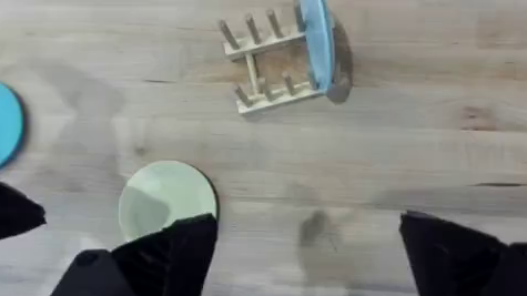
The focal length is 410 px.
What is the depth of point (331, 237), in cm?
44.7
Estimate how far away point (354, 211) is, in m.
0.446
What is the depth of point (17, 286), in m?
0.479
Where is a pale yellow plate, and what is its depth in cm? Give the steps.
Location: (169, 192)
Edge pixels: (119, 207), (209, 182)
Span in pixels = √((209 − 119)² + (207 − 182)²) = 93 px
True span ≈ 11.1 cm
Distance = focal length × true span ÷ span in pixels = 410 × 11.1 ÷ 93 = 48.9 cm
